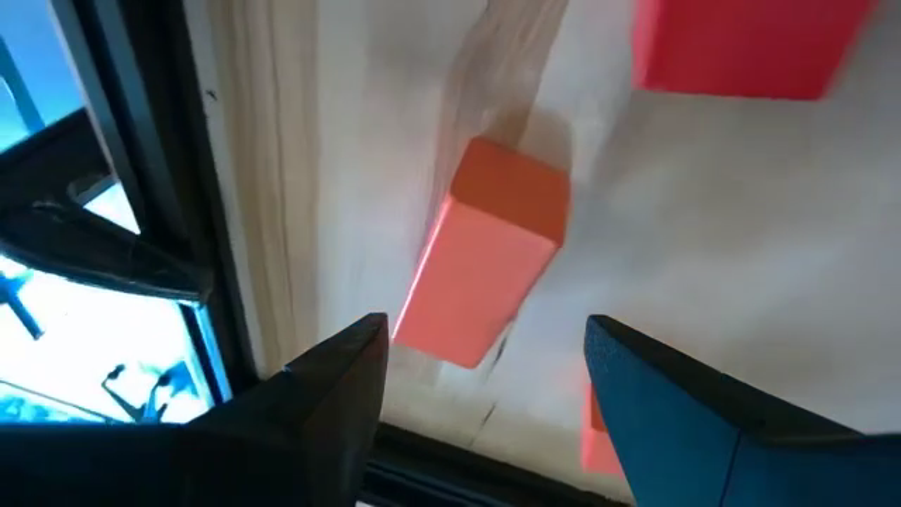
Carrying the red cube block at (745, 41) to the orange-red oblong block at (484, 254) means a horizontal move to the left in the frame.
Looking at the image, the red cube block at (745, 41) is positioned relative to the orange-red oblong block at (484, 254) in this vertical direction: up.
toward the red cube block at (745, 41), the camera-relative depth direction for the orange-red oblong block at (484, 254): closer
